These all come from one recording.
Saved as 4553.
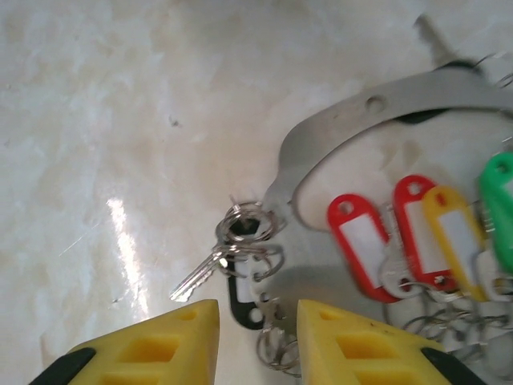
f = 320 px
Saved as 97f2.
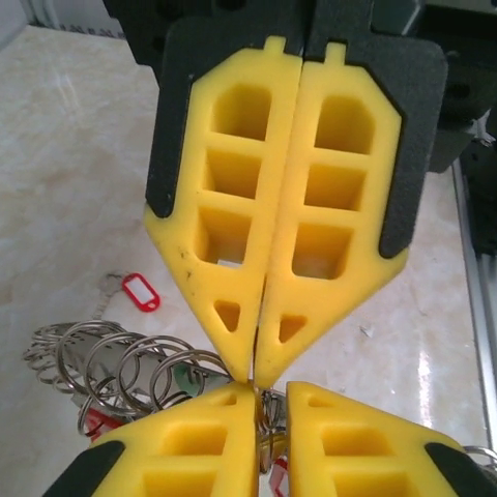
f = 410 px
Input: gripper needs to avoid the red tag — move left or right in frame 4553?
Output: Left.
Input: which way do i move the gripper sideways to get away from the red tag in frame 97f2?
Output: Right.
